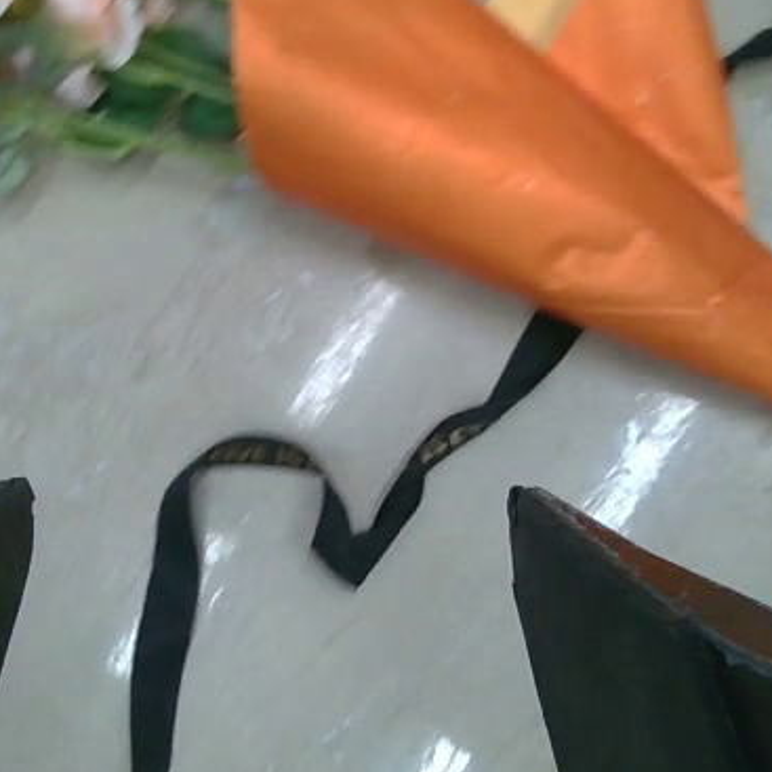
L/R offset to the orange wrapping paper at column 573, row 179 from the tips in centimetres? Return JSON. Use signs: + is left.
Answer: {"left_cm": -11.9}
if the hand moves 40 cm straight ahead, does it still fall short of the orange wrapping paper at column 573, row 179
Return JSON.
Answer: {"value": false}
